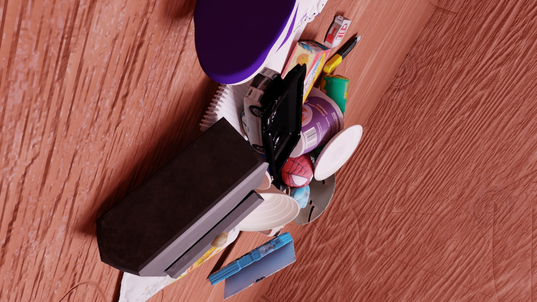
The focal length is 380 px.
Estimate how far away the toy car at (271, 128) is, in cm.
53.2
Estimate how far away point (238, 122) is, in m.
0.570
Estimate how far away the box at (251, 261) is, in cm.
106.6
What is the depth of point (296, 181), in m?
0.824
